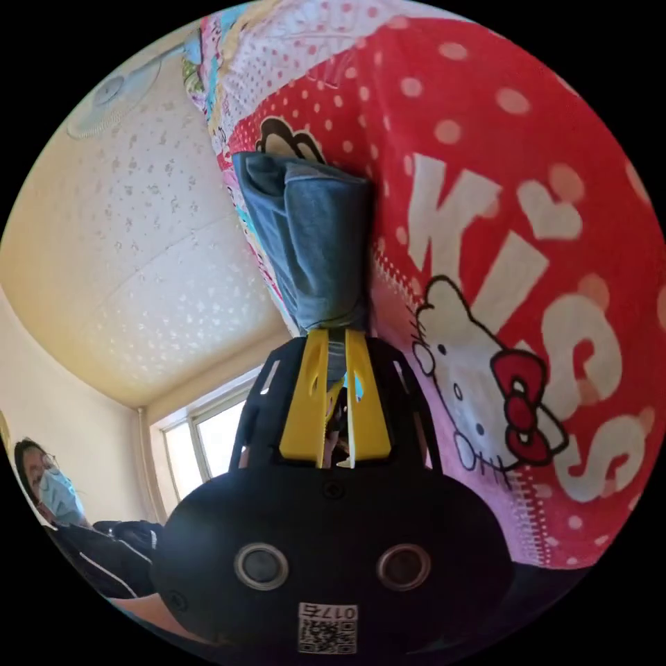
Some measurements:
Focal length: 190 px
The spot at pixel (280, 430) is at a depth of 0.066m.
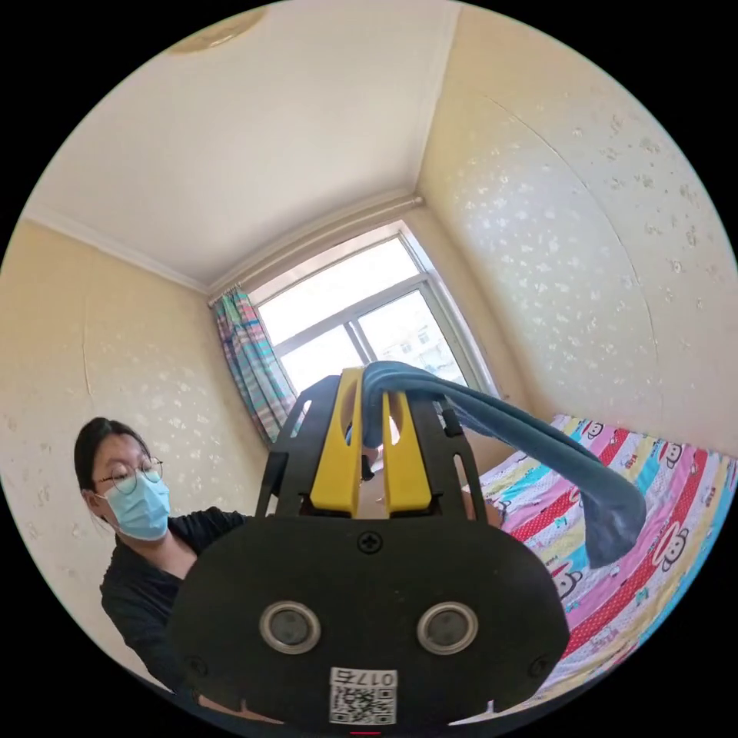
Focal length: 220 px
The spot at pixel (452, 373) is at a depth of 1.710m.
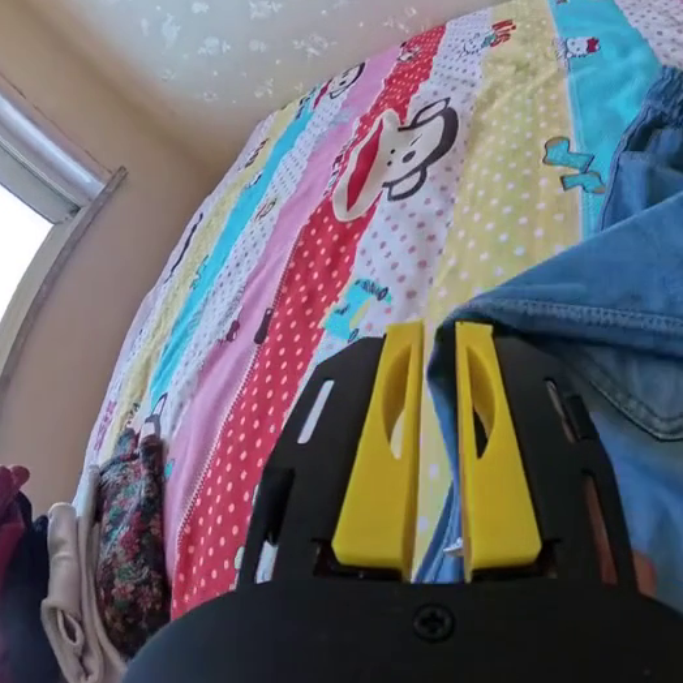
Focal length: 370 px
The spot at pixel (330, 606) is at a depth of 0.048m.
